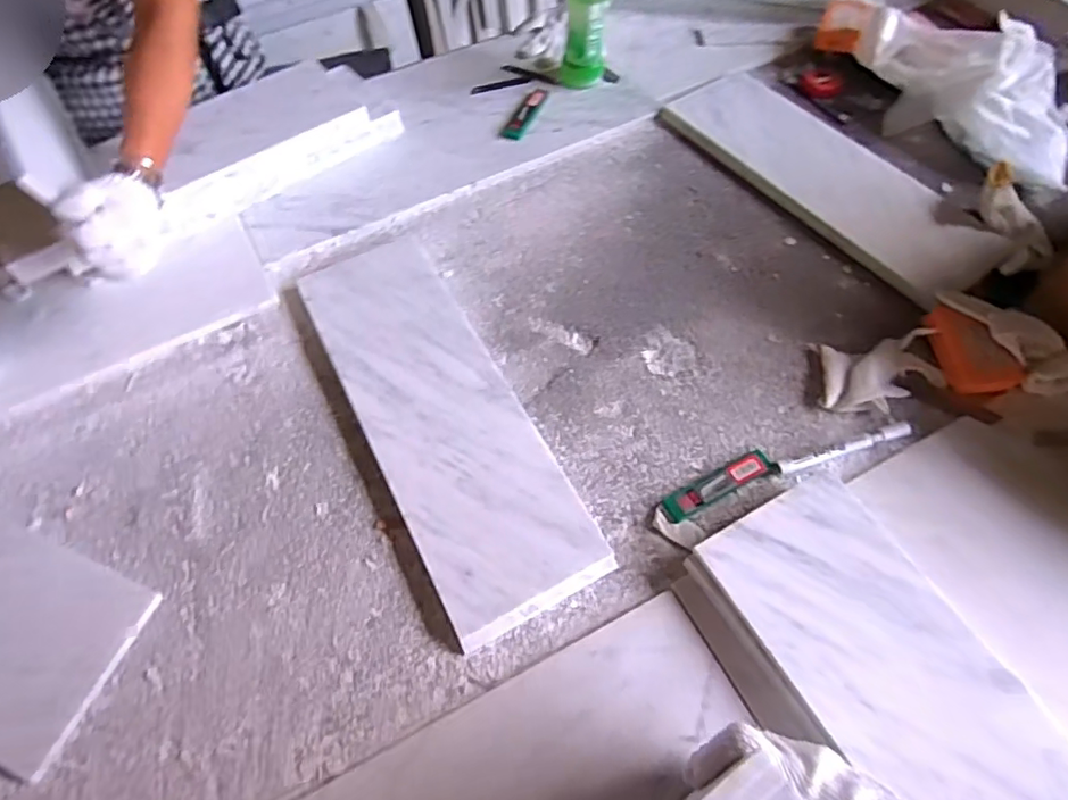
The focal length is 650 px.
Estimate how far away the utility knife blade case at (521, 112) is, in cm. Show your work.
Edge pixels: (543, 88), (506, 139)
True size ≈ 9.4 cm
Size in pixels = √((543 − 506)² + (139 − 88)²) = 63 px
Distance = focal length × true size / size in pixels = 650 × 9.4 / 63 = 97.0 cm
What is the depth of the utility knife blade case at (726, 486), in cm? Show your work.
Edge pixels: (662, 513), (770, 459)
True size ≈ 11.6 cm
Size in pixels = √((770 − 662)² + (513 − 459)²) = 121 px
Distance = focal length × true size / size in pixels = 650 × 11.6 / 121 = 62.3 cm
